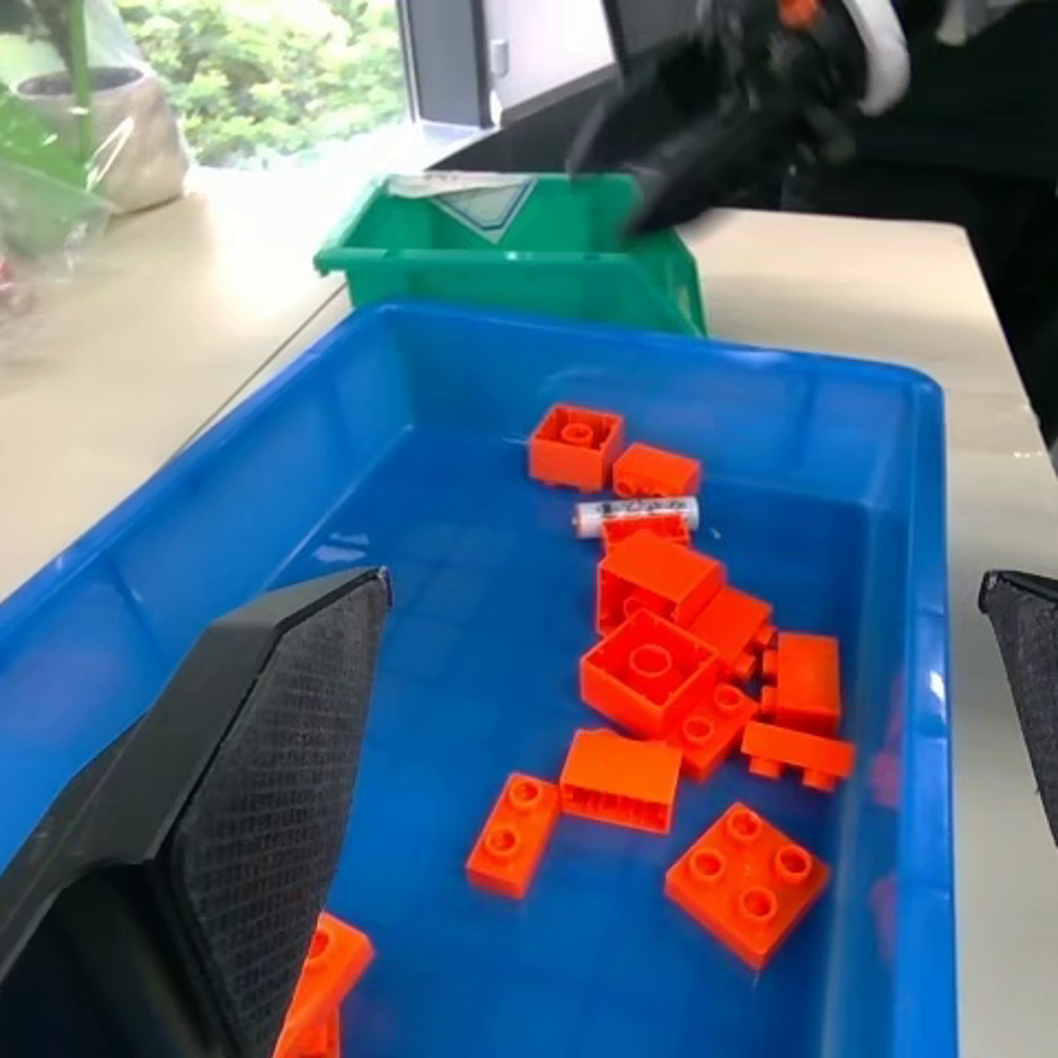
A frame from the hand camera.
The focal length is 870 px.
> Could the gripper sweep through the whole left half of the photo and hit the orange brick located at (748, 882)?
No
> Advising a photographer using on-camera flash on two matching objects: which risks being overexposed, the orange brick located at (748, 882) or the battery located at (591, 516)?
The orange brick
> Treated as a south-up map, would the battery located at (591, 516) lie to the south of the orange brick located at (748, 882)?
Yes
